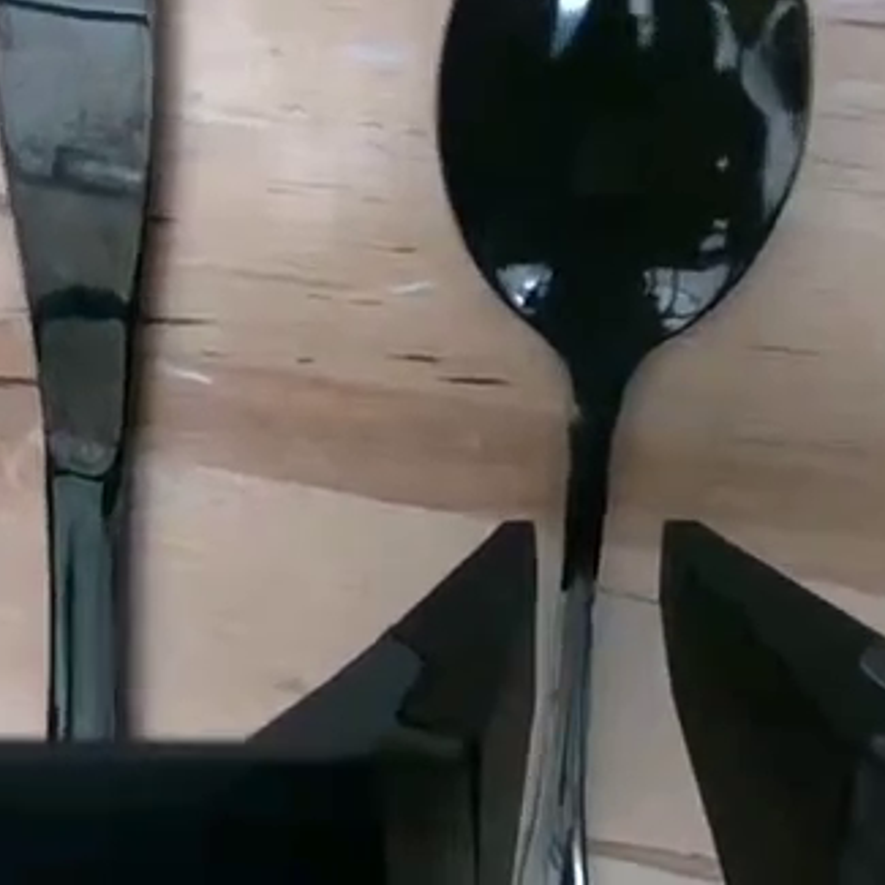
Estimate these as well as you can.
Claim one: the spoon at (x=622, y=96) sits left of the knife at (x=74, y=208). Claim two: the spoon at (x=622, y=96) sits right of the knife at (x=74, y=208). Which claim is false, the second claim or the first claim?
=> the first claim
If the spoon at (x=622, y=96) started tipping sideways toward the knife at (x=74, y=208), which side of the spoon at (x=622, y=96), left or right as the camera sees it, would need a brace?
=> left
